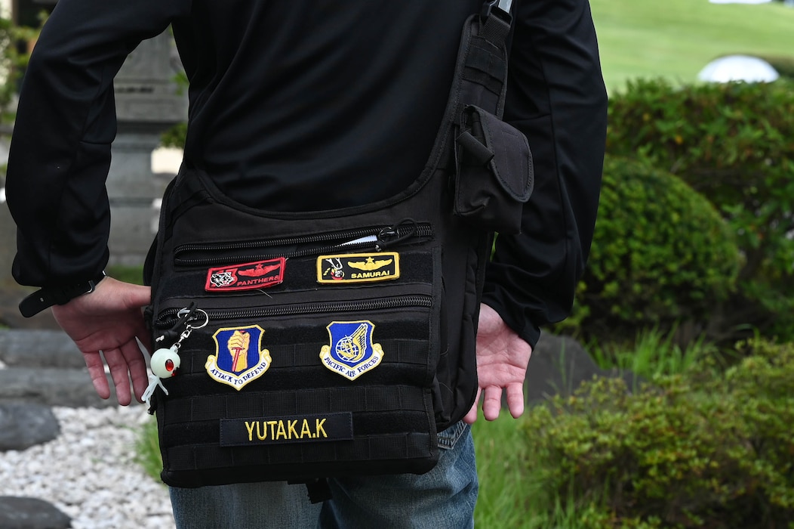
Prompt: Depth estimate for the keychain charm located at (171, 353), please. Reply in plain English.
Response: Approximately 1.47 meters.

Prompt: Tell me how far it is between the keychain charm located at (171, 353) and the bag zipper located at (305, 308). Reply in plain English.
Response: Roughly 0.15 meters.

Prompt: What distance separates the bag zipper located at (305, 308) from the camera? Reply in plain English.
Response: Somewhere near 1.47 meters.

